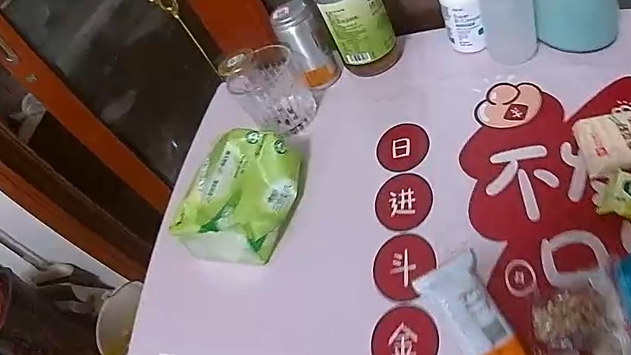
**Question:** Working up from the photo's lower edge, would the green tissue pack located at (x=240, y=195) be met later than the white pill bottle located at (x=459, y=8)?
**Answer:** no

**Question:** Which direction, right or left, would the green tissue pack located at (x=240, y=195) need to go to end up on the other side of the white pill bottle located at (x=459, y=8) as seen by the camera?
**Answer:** right

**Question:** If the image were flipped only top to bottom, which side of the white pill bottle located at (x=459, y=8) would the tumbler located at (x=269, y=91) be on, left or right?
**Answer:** left

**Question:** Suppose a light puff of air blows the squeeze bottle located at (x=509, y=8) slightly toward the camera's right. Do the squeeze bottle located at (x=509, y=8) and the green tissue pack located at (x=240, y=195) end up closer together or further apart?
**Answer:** further apart

